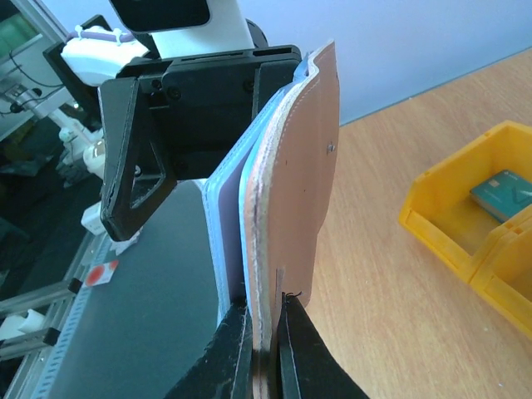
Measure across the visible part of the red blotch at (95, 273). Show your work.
True span ≈ 5.0 cm
Edge pixels: (87, 284), (102, 266)
Span in pixels = sqrt((102 - 87)^2 + (284 - 266)^2) = 23 px
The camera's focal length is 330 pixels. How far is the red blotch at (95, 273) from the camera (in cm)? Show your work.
Depth = focal length * true span / span in pixels = 330 * 5.0 / 23 = 71.7 cm
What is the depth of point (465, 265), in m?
0.347
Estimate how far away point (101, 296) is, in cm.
66.8
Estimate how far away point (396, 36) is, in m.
0.641
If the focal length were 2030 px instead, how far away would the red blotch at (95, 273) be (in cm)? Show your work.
Depth = focal length * true span / span in pixels = 2030 * 5.0 / 23 = 441.3 cm
